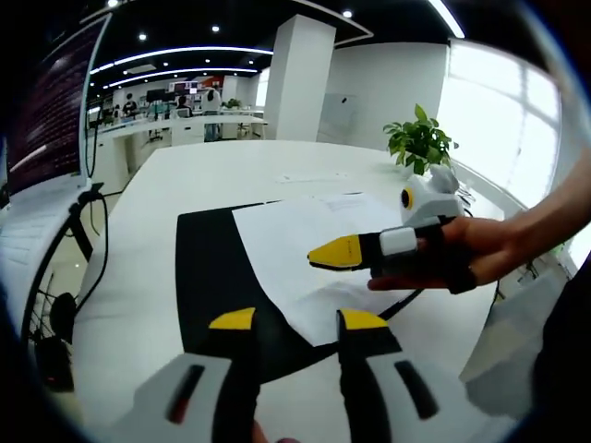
<question>Is the page at (285,245) less than 200 millimetres away from where the picture was taken?</question>
<answer>No</answer>
<question>is point (306,386) behind point (325,293) depth-wise</question>
<answer>No</answer>
<question>How much is the distance from point (157,244) to the page at (285,245) in millimetres? No need to be exact. Spell it out.</question>
<answer>Two hundred eighteen millimetres</answer>
<question>closest to cam between point (253,136) and point (157,244)?</question>
<answer>Point (157,244)</answer>
